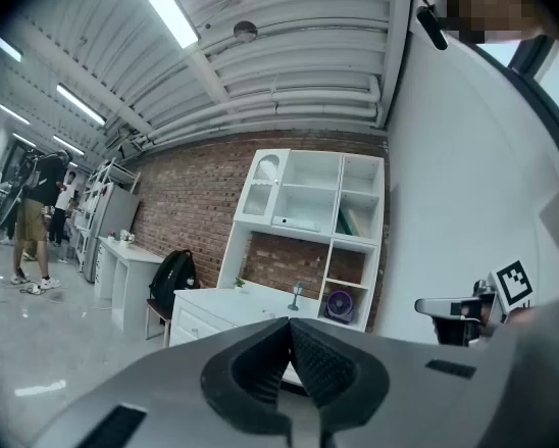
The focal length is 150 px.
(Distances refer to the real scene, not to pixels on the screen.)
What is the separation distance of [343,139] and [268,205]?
118.0 cm

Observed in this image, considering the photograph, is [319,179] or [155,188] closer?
[319,179]

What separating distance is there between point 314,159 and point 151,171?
3.025 meters

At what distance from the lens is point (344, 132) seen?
1540mm

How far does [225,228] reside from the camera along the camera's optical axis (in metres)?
1.531

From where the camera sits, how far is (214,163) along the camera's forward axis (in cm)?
190.5

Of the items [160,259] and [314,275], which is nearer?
[314,275]

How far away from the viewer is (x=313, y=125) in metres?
1.626

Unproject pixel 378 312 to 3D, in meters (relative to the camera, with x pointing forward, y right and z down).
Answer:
(0.931, 0.760, 0.668)

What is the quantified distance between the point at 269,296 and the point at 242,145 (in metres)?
1.793

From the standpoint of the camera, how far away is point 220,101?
163.7cm

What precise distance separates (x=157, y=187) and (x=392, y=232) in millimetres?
3191

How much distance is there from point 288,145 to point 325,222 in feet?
3.403

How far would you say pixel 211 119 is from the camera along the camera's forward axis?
5.934 feet

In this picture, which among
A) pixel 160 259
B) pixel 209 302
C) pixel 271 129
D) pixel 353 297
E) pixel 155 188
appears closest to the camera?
pixel 209 302

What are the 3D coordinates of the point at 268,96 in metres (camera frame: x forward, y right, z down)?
(1.358, -0.120, -1.310)

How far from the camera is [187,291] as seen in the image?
2.527 ft

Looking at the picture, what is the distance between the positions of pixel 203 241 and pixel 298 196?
1100 millimetres

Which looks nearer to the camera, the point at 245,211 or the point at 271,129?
the point at 245,211

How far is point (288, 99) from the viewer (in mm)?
1426

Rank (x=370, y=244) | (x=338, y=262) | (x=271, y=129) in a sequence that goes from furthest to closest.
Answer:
1. (x=271, y=129)
2. (x=338, y=262)
3. (x=370, y=244)

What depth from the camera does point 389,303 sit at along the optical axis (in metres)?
0.829

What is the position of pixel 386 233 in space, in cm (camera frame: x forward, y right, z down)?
(111.3, 87.9, 6.2)
